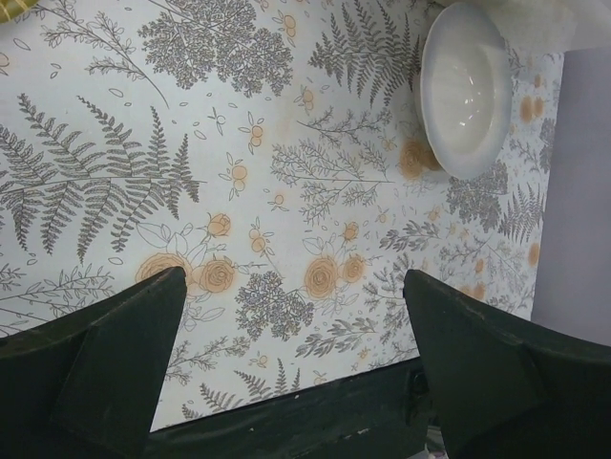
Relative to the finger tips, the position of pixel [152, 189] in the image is higher.
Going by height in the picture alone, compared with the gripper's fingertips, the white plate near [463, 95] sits higher.
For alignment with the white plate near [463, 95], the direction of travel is right.
